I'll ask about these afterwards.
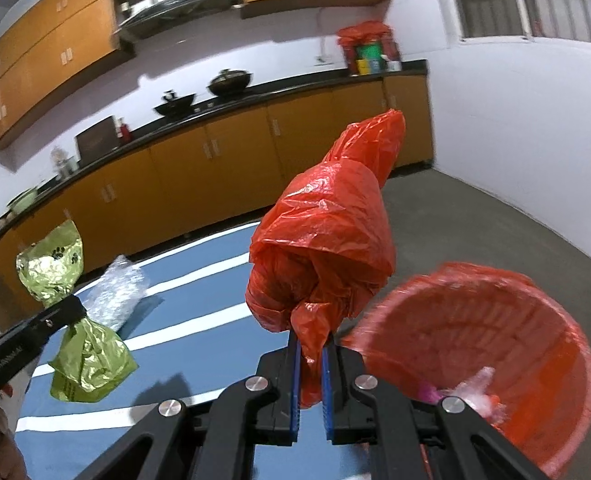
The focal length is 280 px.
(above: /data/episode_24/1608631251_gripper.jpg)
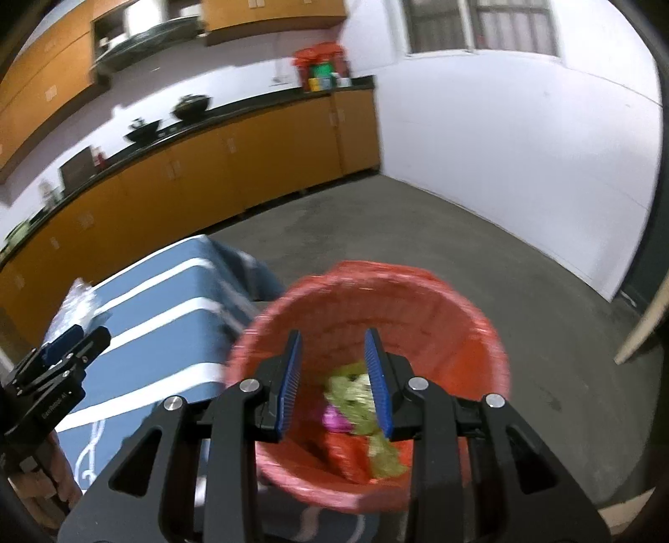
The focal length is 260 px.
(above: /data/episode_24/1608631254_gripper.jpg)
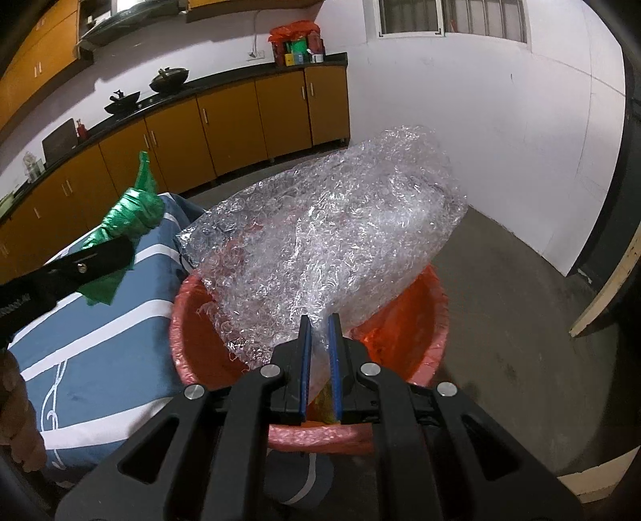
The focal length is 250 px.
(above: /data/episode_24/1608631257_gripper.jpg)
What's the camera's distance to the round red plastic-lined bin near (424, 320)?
I'd estimate 22.7 centimeters.
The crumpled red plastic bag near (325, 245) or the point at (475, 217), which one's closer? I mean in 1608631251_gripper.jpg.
The crumpled red plastic bag near (325, 245) is the nearer one.
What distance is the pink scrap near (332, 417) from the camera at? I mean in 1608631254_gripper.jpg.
Approximately 32.8 centimeters.
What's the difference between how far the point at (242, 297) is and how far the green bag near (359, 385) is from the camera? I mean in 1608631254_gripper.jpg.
15.8 centimeters.
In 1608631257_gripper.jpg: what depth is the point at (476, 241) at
Maybe 98.9 centimeters.
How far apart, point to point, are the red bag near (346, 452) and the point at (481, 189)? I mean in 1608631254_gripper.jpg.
About 144.5 centimeters, straight-line.
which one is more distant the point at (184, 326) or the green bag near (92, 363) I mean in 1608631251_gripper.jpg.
That would be the point at (184, 326).
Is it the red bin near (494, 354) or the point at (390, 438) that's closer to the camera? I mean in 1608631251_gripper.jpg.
The closer one is the point at (390, 438).
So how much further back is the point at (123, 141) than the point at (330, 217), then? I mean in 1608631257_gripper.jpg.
Estimated 94.5 centimeters.
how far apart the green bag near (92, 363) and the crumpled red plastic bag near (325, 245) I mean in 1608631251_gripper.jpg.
About 18.3 centimeters apart.
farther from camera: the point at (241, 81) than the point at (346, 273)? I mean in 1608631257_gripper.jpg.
yep
